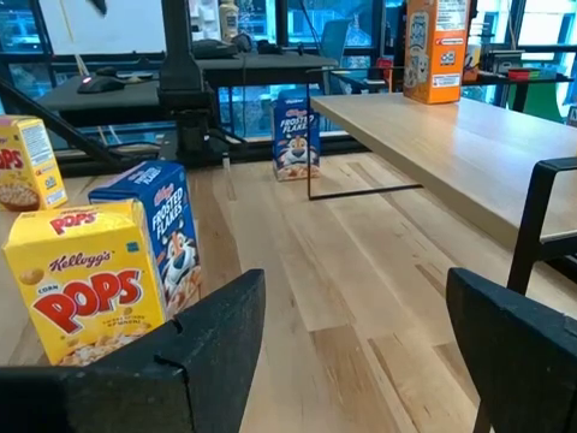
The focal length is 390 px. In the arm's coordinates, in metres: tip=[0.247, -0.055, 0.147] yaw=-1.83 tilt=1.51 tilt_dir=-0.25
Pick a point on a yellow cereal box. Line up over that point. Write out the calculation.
Yellow cereal box: at (77, 250)
Where the gripper would land: below the picture
Error right in the picture: about -0.157 m
Error up in the picture: about 0.109 m
Picture right, in the arm's axes = (cos(yaw), sin(yaw)) = (cos(-1.83), sin(-1.83)) = (-0.256, -0.967)
Picture up, in the arm's axes = (-sin(yaw), cos(yaw)) = (0.967, -0.256)
Move = error right * picture right + error up * picture up = -0.157 * (-0.256, -0.967) + 0.109 * (0.967, -0.256) = (0.146, 0.124) m
Target = tip + move = (0.247, -0.055) + (0.146, 0.124) = (0.393, 0.069) m
Length of the move = sqrt(0.146^2 + 0.124^2) = 0.192 m
Lined up before moving (within 0.02 m)? 0.192 >= 0.02, so no
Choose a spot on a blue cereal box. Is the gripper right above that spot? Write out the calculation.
Blue cereal box: at (154, 184)
Where the gripper would land: below the picture
Error right in the picture: about -0.141 m
Error up in the picture: about 0.190 m
Picture right, in the arm's axes = (cos(yaw), sin(yaw)) = (cos(-1.83), sin(-1.83)) = (-0.256, -0.967)
Picture up, in the arm's axes = (-sin(yaw), cos(yaw)) = (0.967, -0.256)
Move = error right * picture right + error up * picture up = -0.141 * (-0.256, -0.967) + 0.190 * (0.967, -0.256) = (0.220, 0.088) m
Target = tip + move = (0.247, -0.055) + (0.220, 0.088) = (0.467, 0.033) m
Length of the move = sqrt(0.220^2 + 0.088^2) = 0.237 m
Lined up (within 0.02 m)? 0.237 >= 0.02, so no
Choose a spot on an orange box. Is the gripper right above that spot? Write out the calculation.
Orange box: at (438, 17)
Where the gripper would land: below the picture
Error right in the picture: about 0.109 m
Error up in the picture: about 0.381 m
Picture right, in the arm's axes = (cos(yaw), sin(yaw)) = (cos(-1.83), sin(-1.83)) = (-0.256, -0.967)
Picture up, in the arm's axes = (-sin(yaw), cos(yaw)) = (0.967, -0.256)
Move = error right * picture right + error up * picture up = 0.109 * (-0.256, -0.967) + 0.381 * (0.967, -0.256) = (0.341, -0.203) m
Target = tip + move = (0.247, -0.055) + (0.341, -0.203) = (0.588, -0.258) m
Length of the move = sqrt(0.341^2 + (-0.203)^2) = 0.397 m
Lined up (within 0.02 m)? 0.397 >= 0.02, so no
